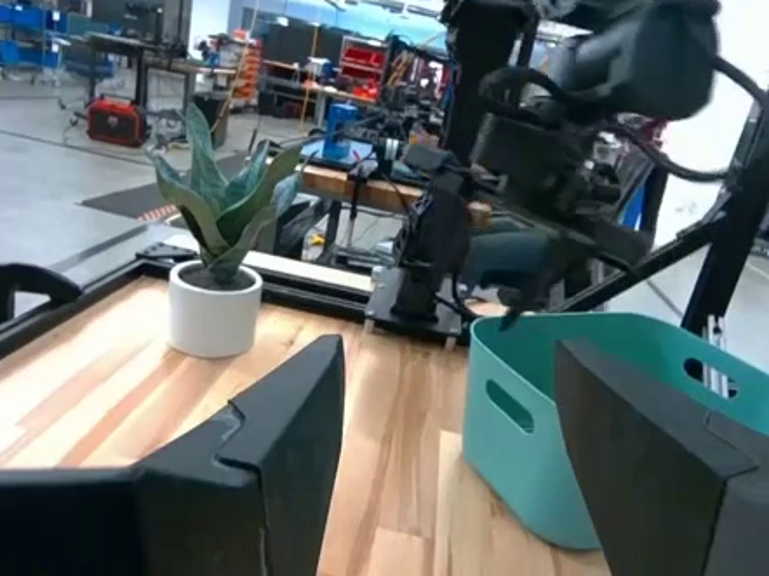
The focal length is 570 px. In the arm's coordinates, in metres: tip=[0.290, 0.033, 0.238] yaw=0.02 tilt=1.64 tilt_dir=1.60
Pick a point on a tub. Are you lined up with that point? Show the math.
Tub: at (522, 456)
Where the gripper would land if lowered vertically: below the picture
Offset right in the picture ≈ 0.114 m
Offset up in the picture ≈ 0.278 m
Picture right, in the arm's axes = (cos(yaw), sin(yaw)) = (cos(0.02), sin(0.02)) = (1.000, 0.020)
Picture up, in the arm's axes = (-sin(yaw), cos(yaw)) = (-0.020, 1.000)
Move = offset right × picture right + offset up × picture up = 0.114 × (1.000, 0.020) + 0.278 × (-0.020, 1.000) = (0.108, 0.280) m
Target = tip + move = (0.290, 0.033) + (0.108, 0.280) = (0.398, 0.313) m
Length of the move = √(0.108² + 0.280²) = 0.300 m
Lined up (within 0.02 m)? 0.300 ≥ 0.02, so no
